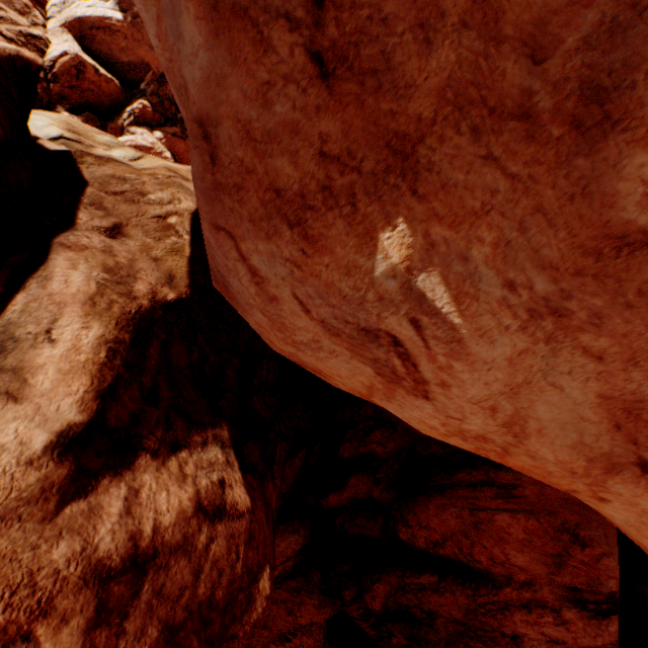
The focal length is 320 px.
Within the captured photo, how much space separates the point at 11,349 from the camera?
4250 mm

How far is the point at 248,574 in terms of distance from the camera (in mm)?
6340

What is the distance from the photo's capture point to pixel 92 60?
714 inches

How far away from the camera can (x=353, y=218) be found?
10.3 feet

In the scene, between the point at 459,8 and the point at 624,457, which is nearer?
the point at 459,8

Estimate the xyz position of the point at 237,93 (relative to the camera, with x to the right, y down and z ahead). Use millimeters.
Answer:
(-945, -2513, 3535)

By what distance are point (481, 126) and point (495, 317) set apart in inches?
65.5

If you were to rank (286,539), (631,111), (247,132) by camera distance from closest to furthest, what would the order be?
(631,111), (247,132), (286,539)

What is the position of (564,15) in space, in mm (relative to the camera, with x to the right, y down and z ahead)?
(1900, -2437, 2561)

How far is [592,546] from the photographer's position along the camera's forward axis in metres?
7.02

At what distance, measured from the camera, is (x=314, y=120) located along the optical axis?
10.3 feet

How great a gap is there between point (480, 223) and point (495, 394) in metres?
1.79

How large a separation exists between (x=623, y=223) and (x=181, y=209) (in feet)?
24.3

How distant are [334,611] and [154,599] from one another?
10.3 m

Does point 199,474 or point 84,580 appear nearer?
point 84,580

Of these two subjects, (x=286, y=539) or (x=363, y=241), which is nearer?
(x=363, y=241)

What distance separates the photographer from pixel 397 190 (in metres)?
2.97

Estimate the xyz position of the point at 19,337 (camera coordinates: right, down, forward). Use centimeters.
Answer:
(-413, 19, 440)

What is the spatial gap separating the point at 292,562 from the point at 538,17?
1480 centimetres

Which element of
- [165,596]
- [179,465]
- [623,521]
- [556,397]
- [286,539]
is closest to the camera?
[556,397]

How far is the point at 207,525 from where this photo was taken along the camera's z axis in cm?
552

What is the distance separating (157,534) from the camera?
4.68 meters

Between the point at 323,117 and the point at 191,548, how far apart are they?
6.24 metres
